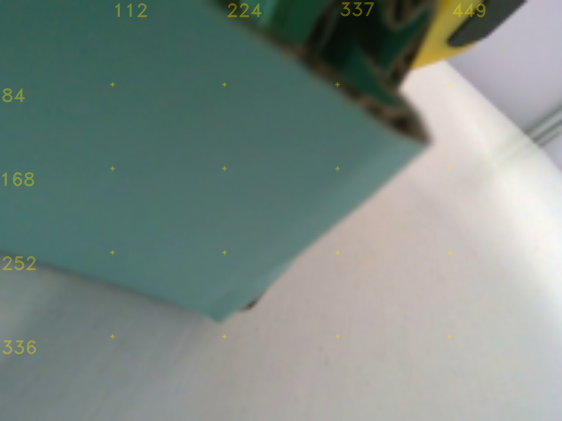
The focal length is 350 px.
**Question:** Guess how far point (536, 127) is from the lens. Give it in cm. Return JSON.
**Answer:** {"value_cm": 58.5}

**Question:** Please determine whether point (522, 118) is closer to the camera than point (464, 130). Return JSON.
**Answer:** {"value": false}

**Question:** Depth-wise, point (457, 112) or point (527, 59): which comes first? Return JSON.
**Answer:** {"value": "point (457, 112)"}

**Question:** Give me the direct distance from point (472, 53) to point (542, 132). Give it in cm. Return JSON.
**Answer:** {"value_cm": 17.9}

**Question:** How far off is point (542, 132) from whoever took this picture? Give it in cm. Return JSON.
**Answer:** {"value_cm": 57.9}

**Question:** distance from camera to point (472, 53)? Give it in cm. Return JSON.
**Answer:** {"value_cm": 56.7}

